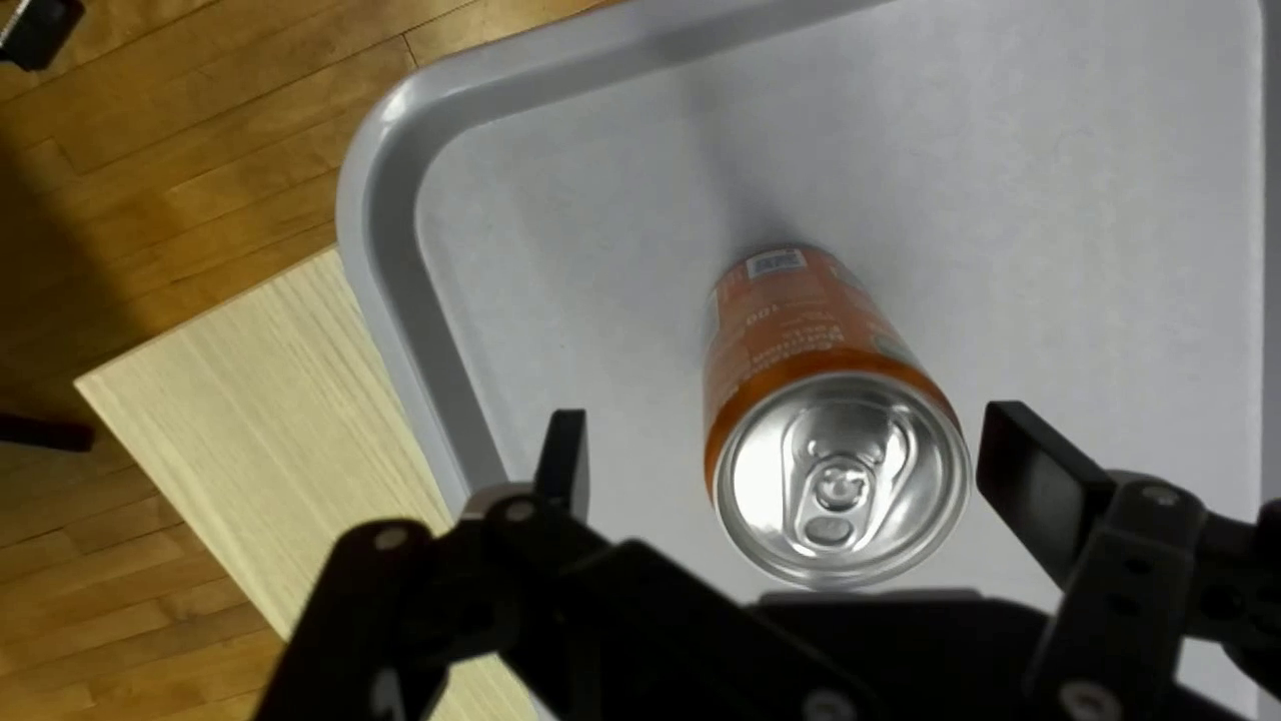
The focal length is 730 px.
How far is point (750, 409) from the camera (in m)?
0.15
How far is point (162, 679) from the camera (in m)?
1.34
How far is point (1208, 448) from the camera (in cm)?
25.8
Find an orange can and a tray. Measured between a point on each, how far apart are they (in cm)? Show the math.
Orange can: at (834, 452), depth ≈ 15.3 cm
Tray: at (1003, 146), depth ≈ 22.7 cm
Offset across the image ≈ 11.1 cm
Depth offset = 22.7 − 15.3 = 7.4 cm
Distance = √(offset across the image² + depth offset²) = √(11.1² + 7.4²) = 13.3 cm
